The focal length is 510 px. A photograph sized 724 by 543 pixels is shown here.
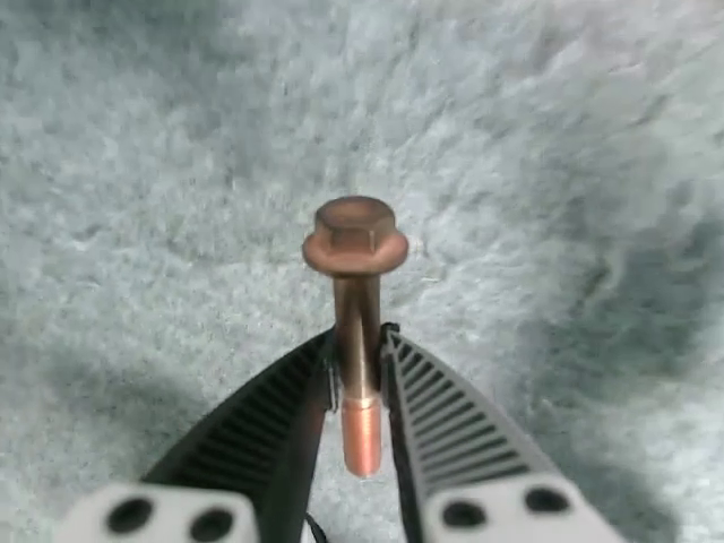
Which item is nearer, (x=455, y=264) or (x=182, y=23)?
(x=182, y=23)

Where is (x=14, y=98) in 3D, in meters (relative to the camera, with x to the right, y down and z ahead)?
(-0.136, -0.067, 0.198)

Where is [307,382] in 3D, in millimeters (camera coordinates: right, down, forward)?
(-12, 24, 112)

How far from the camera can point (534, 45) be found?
19.2cm

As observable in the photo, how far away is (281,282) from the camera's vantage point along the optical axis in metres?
0.225

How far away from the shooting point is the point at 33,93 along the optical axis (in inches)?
7.78

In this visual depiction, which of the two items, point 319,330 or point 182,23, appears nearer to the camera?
point 182,23

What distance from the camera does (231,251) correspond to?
220mm

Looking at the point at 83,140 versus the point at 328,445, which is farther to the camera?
the point at 328,445

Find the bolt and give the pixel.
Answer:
[356,240]

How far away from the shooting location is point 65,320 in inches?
9.05

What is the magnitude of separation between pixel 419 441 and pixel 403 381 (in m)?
0.018

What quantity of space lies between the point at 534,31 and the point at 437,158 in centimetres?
5.8

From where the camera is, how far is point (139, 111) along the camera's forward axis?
7.87 inches

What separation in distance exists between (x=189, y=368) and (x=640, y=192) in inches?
8.37

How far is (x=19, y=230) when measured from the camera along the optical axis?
0.709 ft

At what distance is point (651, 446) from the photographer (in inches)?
10.06

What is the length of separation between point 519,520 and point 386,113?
0.163m
